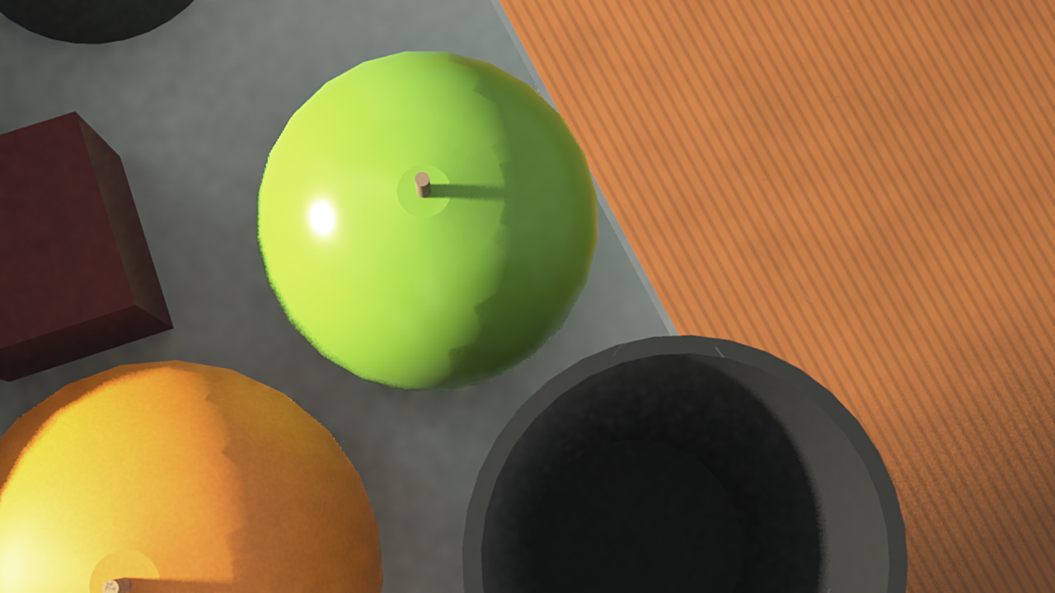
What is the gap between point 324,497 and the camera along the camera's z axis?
27.1cm

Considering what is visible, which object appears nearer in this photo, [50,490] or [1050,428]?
[50,490]

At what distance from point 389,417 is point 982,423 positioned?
94.5cm

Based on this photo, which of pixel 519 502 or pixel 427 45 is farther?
pixel 427 45

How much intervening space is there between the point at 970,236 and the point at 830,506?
98.7cm

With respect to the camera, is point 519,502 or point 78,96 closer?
point 519,502

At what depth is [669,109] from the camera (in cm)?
121.9

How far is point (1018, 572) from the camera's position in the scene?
118.1 cm

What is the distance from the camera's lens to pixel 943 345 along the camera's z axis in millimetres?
1202

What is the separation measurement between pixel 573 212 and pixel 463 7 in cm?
7.6

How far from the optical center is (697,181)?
3.976 ft

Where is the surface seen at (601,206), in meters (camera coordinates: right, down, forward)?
(0.016, -0.019, 0.337)

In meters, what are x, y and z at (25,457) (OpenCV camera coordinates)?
(-0.084, 0.027, 0.264)

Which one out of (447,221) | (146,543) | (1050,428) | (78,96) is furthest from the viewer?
(1050,428)

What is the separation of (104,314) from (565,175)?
0.292 feet

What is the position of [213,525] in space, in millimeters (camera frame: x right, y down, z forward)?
(-51, 37, 256)

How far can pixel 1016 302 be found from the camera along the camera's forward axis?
1.208 metres

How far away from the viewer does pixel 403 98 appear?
28.1cm

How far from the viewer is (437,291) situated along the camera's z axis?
0.906 ft

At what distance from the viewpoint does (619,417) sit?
0.301m

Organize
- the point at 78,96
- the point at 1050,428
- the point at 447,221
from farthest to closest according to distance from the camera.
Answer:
1. the point at 1050,428
2. the point at 78,96
3. the point at 447,221

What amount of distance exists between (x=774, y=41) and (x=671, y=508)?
3.118ft

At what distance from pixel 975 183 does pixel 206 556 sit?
1.052 metres
